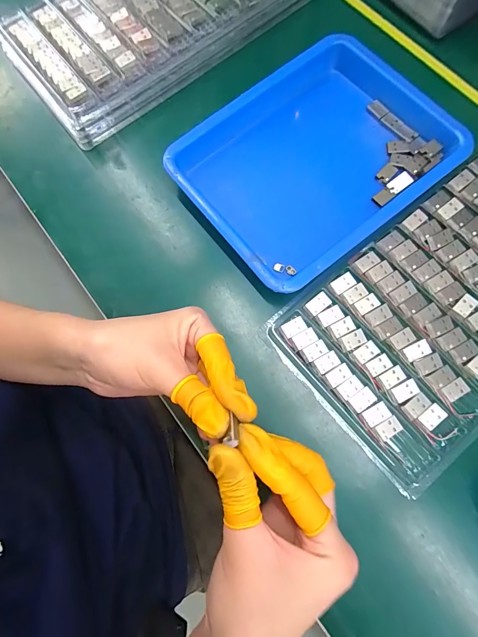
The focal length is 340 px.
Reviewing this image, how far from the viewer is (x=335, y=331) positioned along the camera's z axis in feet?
0.886

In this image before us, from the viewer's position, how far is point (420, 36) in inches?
13.95

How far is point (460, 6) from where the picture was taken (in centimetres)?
31.9

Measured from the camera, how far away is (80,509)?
0.325 meters

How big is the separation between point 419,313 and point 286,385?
0.119m

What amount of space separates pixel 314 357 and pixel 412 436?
89 millimetres

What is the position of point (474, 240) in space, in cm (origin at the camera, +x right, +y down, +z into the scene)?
(19.2, -6.4, 28.3)

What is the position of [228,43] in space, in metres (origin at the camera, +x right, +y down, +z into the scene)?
(-0.011, -0.276, 0.346)

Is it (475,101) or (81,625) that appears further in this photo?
(475,101)

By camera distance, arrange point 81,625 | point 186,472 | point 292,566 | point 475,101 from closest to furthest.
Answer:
1. point 292,566
2. point 81,625
3. point 475,101
4. point 186,472

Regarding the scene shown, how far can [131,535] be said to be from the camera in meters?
0.325

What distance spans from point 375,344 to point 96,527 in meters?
0.308

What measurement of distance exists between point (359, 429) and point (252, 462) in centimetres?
11.8

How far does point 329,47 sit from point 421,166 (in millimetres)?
144

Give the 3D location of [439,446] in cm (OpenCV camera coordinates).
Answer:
(14.4, 9.2, 24.6)

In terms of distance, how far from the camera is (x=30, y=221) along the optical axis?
1.104m

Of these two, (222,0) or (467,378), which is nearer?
(467,378)

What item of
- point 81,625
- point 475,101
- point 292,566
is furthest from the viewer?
point 475,101

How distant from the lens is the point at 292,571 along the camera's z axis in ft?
0.529

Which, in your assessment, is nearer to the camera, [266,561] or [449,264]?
[266,561]

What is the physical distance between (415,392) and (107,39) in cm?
42.3

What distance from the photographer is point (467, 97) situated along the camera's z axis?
1.099 feet

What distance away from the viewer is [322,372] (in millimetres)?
263
